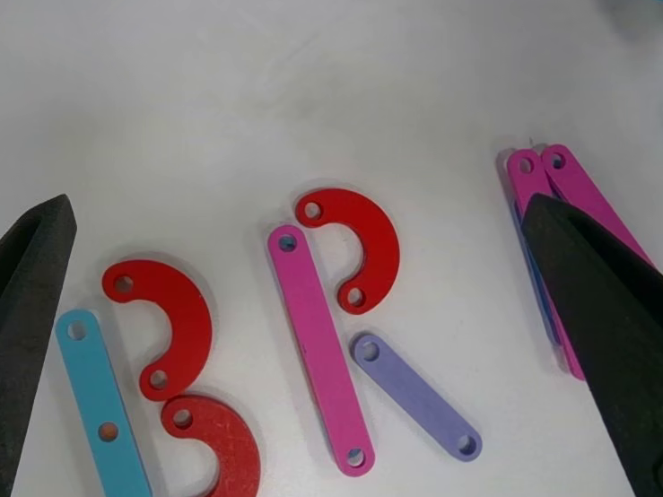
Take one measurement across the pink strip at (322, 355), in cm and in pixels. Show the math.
Real size ~ 13.2 cm
Opposite edges: (282, 225), (359, 474)
Size in pixels = sqrt((359 - 282)**2 + (474 - 225)**2) = 261 px
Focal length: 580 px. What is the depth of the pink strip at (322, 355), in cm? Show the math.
Depth = focal length * real size / size in pixels = 580 * 13.2 / 261 = 29.3 cm
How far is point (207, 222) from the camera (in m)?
0.304
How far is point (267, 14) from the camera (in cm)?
32.3
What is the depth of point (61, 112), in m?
0.303
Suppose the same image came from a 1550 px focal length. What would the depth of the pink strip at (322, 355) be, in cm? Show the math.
Depth = focal length * real size / size in pixels = 1550 * 13.2 / 261 = 78.4 cm
